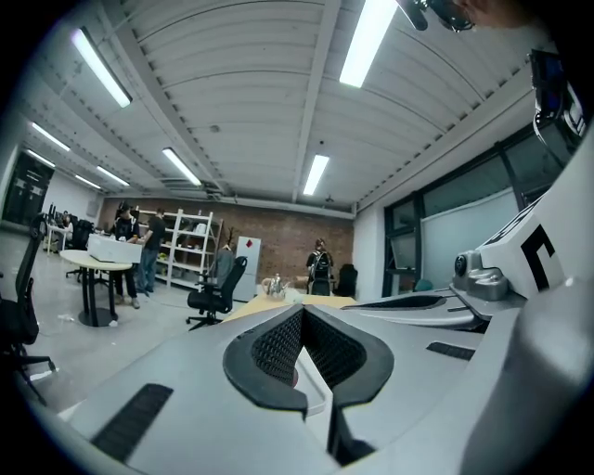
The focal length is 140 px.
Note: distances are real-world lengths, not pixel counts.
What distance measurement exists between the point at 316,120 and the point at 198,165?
2.718 metres

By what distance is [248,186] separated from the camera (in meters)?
3.582

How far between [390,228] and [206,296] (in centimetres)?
378.7

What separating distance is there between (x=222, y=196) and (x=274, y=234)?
5.952 feet

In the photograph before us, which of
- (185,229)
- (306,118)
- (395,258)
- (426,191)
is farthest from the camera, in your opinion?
(185,229)

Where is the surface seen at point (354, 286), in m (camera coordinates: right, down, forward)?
(1.394, 1.366, 3.531)

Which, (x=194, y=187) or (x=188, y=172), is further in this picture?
(x=194, y=187)

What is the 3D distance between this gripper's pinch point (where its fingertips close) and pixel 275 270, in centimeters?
374.8

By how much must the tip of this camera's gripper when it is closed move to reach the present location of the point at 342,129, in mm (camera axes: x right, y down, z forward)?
(538, -1512, 1511)

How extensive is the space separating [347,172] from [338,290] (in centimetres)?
296.3

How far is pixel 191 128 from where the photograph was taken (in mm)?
1564

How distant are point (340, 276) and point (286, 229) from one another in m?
1.980

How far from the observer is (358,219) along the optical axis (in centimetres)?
392.8

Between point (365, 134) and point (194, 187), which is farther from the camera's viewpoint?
point (194, 187)

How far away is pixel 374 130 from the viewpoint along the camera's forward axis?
151.8 centimetres

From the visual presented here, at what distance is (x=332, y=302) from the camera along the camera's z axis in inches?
50.56

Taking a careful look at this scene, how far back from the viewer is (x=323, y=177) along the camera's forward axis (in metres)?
2.882

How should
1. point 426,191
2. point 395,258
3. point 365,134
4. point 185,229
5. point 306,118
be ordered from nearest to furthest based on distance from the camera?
point 306,118 → point 365,134 → point 426,191 → point 395,258 → point 185,229

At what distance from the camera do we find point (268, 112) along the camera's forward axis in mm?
1447

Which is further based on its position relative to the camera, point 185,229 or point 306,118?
point 185,229

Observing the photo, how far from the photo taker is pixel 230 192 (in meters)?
3.756

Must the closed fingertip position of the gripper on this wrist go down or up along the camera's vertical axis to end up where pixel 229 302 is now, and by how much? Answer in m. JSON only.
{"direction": "down", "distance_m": 0.867}

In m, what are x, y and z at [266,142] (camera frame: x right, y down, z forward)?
(-0.573, -1.515, 2.002)

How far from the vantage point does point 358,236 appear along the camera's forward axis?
3819 millimetres

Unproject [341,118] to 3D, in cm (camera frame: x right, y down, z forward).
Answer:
(49.5, -149.6, 144.8)

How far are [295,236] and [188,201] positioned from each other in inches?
139.20

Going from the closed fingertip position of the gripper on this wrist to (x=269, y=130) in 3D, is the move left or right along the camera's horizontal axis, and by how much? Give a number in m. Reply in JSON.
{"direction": "left", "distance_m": 0.484}
